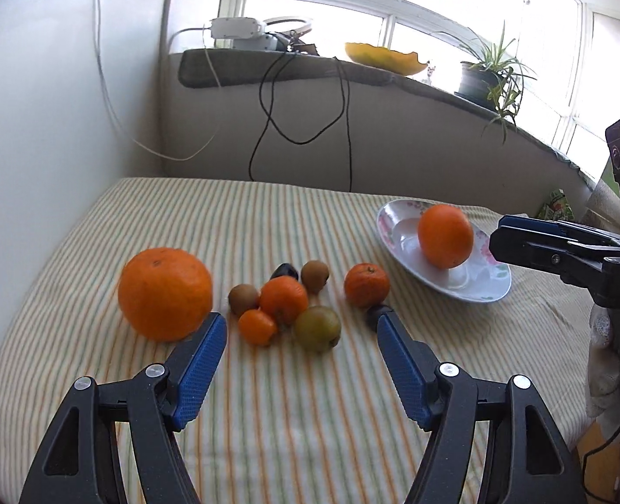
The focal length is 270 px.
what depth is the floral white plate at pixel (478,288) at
About 25.5 cm
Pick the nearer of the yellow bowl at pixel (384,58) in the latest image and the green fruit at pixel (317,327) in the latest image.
The green fruit
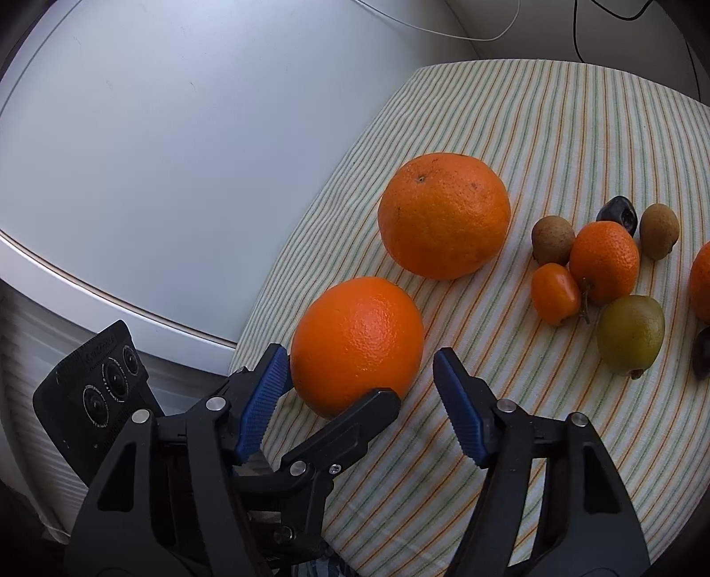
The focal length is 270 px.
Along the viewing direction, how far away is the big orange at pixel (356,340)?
About 11.3 cm
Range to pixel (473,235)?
About 10.9 cm
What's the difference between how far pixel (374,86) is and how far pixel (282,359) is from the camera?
About 13.7 cm
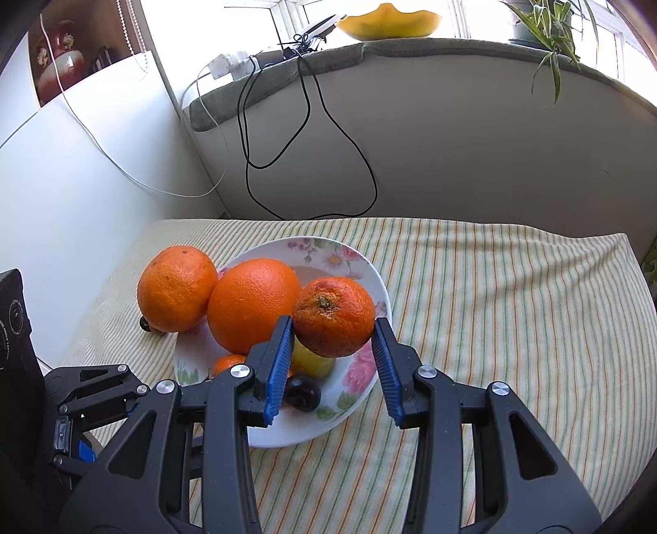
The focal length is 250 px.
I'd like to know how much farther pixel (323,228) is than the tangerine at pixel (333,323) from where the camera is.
About 18.4 cm
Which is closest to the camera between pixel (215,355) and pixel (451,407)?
Pixel (451,407)
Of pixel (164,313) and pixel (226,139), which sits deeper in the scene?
Pixel (226,139)
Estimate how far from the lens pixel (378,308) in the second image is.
About 12.0 cm
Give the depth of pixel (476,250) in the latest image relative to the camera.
About 20.7 cm
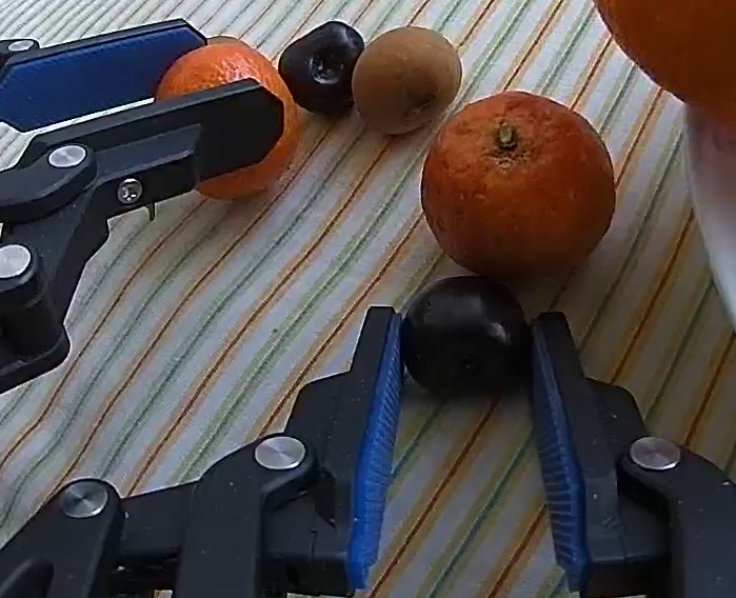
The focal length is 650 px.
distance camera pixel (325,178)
About 16.4 cm
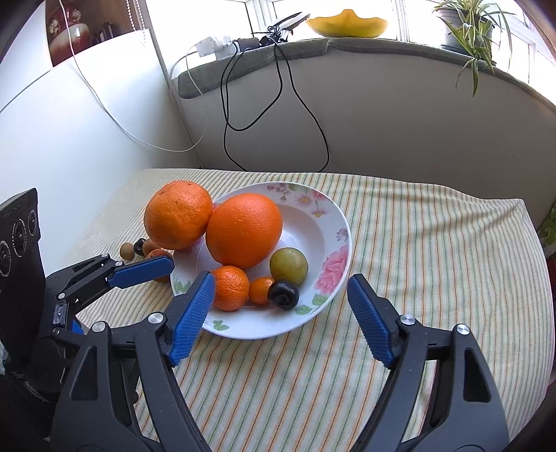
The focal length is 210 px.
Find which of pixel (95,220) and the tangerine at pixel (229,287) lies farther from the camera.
Pixel (95,220)
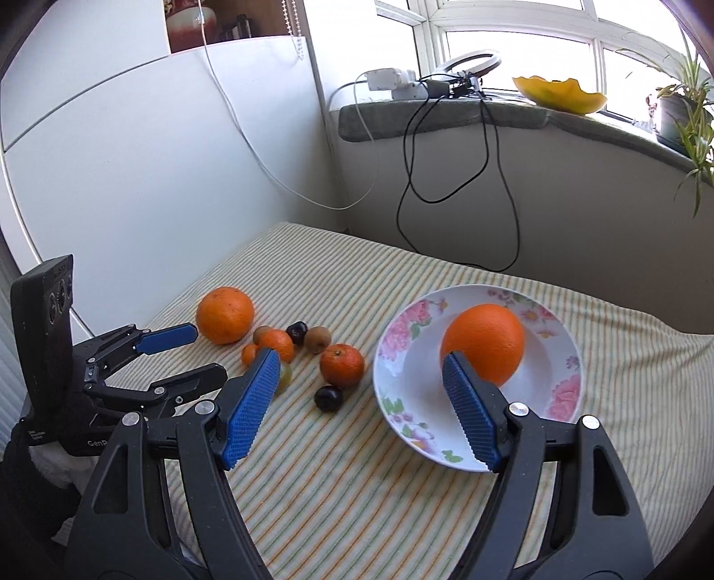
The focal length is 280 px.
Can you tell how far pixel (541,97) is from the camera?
About 30.2 cm
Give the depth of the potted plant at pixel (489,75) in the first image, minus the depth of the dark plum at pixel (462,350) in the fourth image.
30.8 cm
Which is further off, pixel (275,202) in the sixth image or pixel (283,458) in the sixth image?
Pixel (275,202) in the sixth image
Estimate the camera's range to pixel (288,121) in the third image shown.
About 41.1 cm
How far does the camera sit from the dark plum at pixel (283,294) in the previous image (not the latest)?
About 15.0 cm
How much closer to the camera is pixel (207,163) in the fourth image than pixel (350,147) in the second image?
14.0 cm
